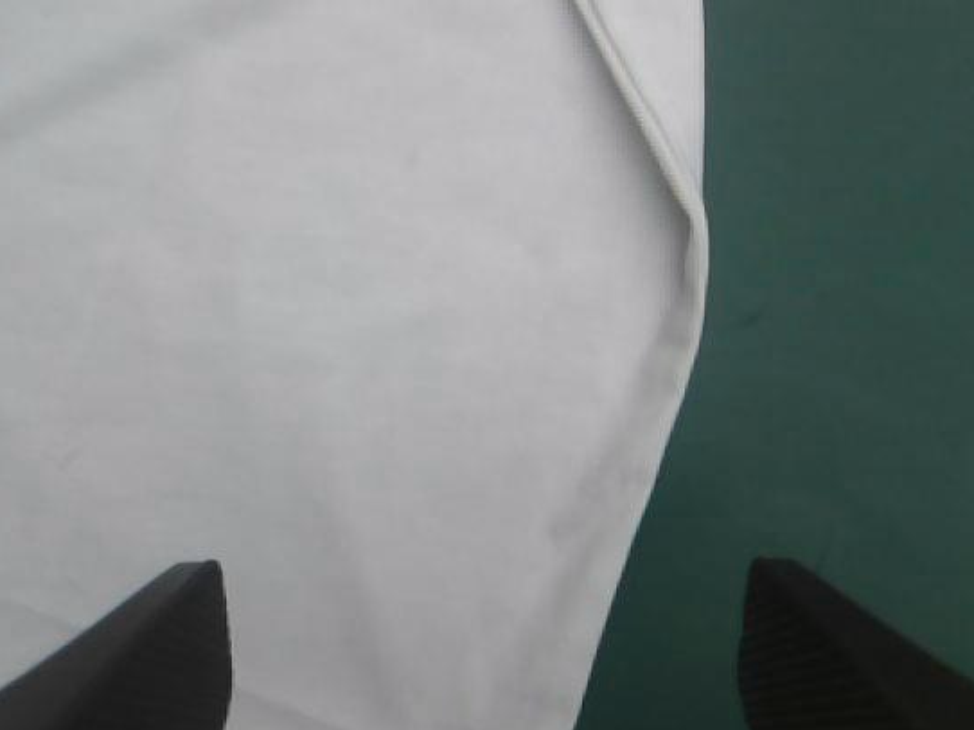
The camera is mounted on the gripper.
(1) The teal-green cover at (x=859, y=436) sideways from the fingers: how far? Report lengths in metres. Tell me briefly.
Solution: 0.102 metres to the right, roughly.
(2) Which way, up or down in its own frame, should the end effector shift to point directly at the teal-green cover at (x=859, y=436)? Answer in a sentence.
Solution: It's down.
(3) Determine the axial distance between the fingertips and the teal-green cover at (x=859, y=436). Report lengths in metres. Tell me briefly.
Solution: 0.115 metres from the fingertips.
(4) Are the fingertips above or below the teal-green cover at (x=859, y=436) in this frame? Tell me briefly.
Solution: The fingertips appear below the teal-green cover at (x=859, y=436) in the frame.
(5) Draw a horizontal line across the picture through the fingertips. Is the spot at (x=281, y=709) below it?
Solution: Yes.
